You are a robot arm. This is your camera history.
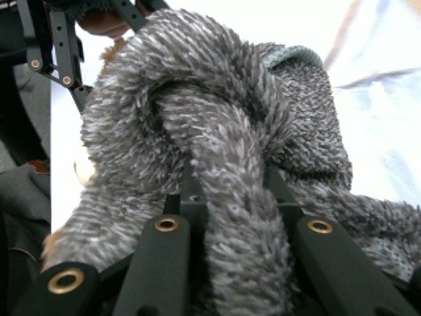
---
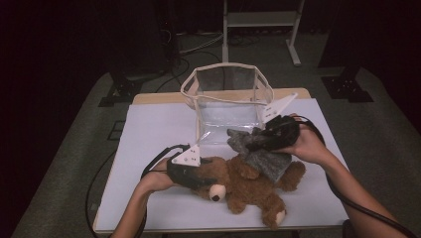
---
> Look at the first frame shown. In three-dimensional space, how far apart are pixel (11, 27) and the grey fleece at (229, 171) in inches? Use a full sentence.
In the real scene, pixel (11, 27) and the grey fleece at (229, 171) are separated by 17.0 inches, point to point.
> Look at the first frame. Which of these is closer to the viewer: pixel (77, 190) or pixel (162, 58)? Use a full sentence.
Of pixel (77, 190) and pixel (162, 58), the lower depth value goes to pixel (162, 58).
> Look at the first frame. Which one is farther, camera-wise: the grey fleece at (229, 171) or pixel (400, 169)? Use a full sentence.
Of the grey fleece at (229, 171) and pixel (400, 169), the one farther from the camera is pixel (400, 169).
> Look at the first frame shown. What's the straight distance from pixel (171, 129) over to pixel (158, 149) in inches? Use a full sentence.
The distance separating pixel (171, 129) and pixel (158, 149) is roughly 0.4 inches.
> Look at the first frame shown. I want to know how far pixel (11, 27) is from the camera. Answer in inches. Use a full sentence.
From where the picture was taken, pixel (11, 27) is about 14.4 inches away.
